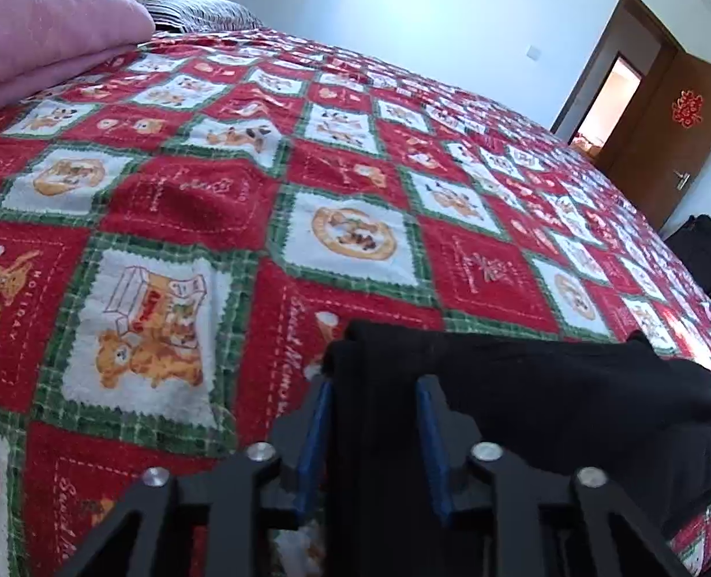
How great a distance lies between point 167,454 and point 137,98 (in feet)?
1.097

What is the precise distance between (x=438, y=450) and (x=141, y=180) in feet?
0.663

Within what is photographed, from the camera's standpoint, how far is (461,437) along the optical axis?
81mm

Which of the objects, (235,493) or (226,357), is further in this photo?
(226,357)

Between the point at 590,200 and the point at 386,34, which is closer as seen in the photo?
the point at 590,200

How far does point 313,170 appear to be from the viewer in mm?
244

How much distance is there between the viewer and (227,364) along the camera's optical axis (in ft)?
0.406

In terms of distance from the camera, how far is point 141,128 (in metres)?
0.220

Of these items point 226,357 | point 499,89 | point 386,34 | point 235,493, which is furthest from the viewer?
point 499,89

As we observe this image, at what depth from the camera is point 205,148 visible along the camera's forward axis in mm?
220

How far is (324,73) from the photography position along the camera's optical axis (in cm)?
53.4

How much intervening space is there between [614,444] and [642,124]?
3321 millimetres

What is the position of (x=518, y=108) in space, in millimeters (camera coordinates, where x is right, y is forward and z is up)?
(1168, 2129, 1327)

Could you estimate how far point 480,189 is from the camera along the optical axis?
348 millimetres

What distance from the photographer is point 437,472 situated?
0.073m

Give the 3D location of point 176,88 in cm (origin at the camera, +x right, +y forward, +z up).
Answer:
(-20.8, 32.0, 23.0)

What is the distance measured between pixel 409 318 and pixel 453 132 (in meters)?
0.466

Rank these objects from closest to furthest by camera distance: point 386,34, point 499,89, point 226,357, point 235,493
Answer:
point 235,493 → point 226,357 → point 386,34 → point 499,89

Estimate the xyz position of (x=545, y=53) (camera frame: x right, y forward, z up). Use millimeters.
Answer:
(1309, 1815, 1676)

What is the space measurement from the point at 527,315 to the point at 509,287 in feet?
0.078

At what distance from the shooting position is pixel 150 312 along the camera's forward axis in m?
0.126

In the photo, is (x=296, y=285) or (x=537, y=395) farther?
(x=296, y=285)
